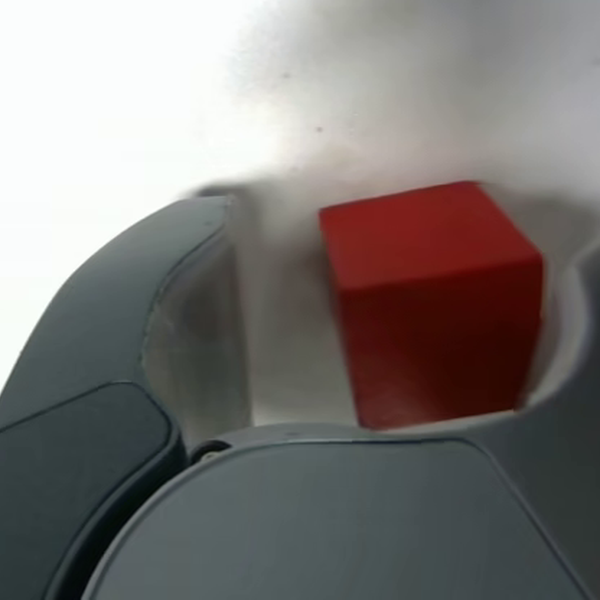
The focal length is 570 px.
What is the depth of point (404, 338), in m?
0.114
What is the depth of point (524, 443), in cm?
6.1
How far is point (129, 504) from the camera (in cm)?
6.3
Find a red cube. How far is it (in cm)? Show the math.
Location: (431, 299)
Endpoints: (339, 321), (544, 285)
Span in pixels = √((544 − 339)² + (321 − 285)²) = 208 px
Physical span ≈ 4.0 cm
Depth = focal length × physical span ÷ span in pixels = 570 × 4.0 ÷ 208 = 11.0 cm
